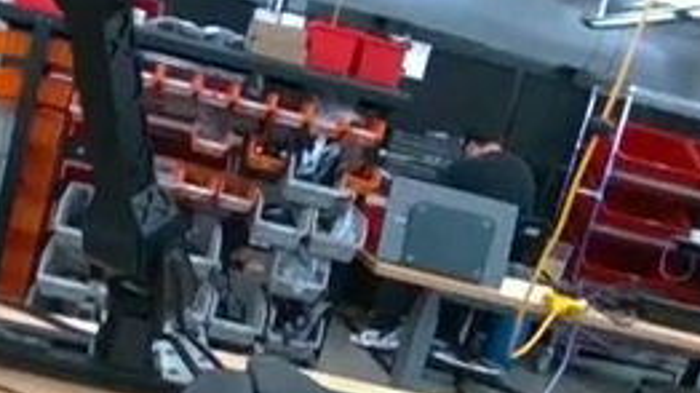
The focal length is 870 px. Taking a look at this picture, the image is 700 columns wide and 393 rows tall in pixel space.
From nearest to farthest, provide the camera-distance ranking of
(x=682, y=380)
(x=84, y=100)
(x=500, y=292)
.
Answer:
(x=84, y=100), (x=500, y=292), (x=682, y=380)

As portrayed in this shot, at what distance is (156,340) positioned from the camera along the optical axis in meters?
0.72

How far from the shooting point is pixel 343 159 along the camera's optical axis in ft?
7.59

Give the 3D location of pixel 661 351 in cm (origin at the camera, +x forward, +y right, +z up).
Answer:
(249.8, 79.8, -41.4)

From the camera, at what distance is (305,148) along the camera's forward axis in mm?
2279

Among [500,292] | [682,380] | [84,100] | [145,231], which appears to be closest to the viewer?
[84,100]

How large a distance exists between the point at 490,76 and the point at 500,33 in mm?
704

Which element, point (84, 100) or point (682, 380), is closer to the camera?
point (84, 100)

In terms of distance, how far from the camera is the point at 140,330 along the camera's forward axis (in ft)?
2.33

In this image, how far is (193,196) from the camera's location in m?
2.21

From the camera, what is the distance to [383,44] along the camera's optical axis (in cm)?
233.4

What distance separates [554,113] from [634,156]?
475mm

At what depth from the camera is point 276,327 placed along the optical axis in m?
2.30

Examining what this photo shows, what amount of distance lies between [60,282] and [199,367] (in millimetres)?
1600

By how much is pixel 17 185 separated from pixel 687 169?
3014mm

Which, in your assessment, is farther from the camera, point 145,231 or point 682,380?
point 682,380

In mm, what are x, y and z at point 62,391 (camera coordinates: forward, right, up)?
(665, -229, -157)

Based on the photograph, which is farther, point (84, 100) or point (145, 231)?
point (145, 231)

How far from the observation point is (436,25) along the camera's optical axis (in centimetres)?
499.1

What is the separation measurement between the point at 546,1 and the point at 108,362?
4.67 meters

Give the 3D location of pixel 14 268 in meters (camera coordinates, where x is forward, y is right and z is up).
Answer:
(2.364, -0.957, -0.205)

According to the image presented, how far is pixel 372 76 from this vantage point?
92.07 inches

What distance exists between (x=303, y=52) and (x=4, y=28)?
909mm
